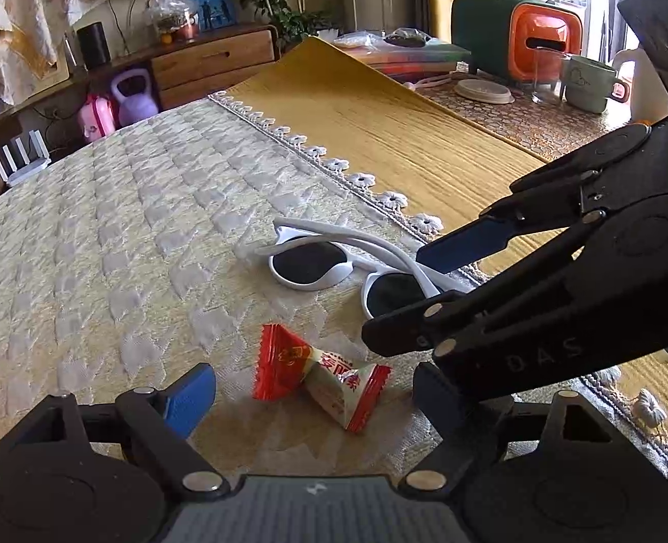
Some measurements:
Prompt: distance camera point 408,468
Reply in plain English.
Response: The range from the camera to point 408,468 is 0.13 m.

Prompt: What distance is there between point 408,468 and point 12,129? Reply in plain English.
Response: From point 408,468 to point 12,129 it is 1.88 m.

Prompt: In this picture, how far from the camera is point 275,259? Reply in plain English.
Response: From the lens, point 275,259 is about 0.22 m away.

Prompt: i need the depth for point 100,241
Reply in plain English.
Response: The camera is separated from point 100,241 by 0.26 m.

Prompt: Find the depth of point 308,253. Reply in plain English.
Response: Measured from the camera, point 308,253 is 0.22 m away.

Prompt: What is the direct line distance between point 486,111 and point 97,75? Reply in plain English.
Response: As the crow flies, point 486,111 to point 97,75 is 1.47 m.

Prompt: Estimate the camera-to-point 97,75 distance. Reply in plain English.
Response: The depth of point 97,75 is 1.16 m.

